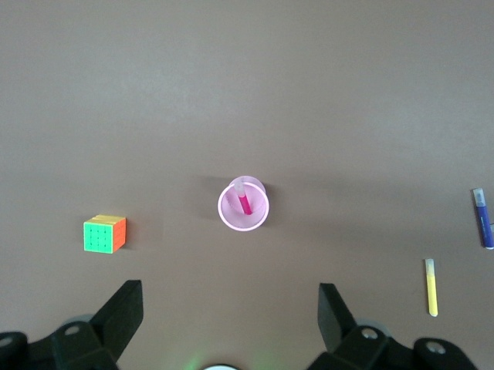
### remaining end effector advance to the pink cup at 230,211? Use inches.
Looks like 16.8 in.

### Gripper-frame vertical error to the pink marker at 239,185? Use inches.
It's 1.4 in up.

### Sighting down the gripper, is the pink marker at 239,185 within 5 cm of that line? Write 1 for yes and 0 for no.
1

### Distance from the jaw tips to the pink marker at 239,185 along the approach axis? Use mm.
362 mm along the approach axis.

